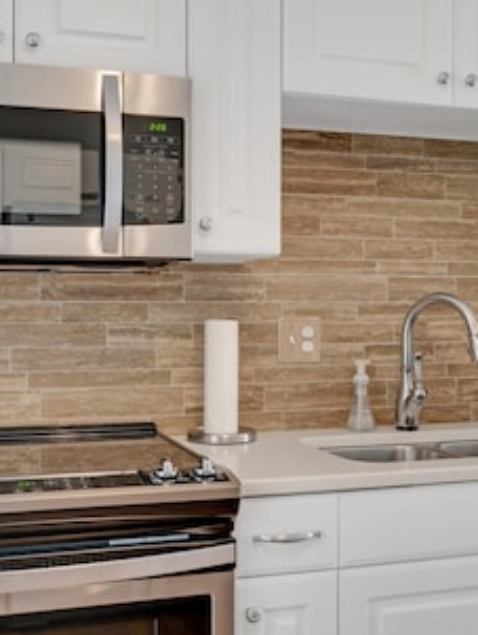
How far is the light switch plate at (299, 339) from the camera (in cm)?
246.7
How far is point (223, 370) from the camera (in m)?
2.205
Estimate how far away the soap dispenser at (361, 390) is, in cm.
242.0
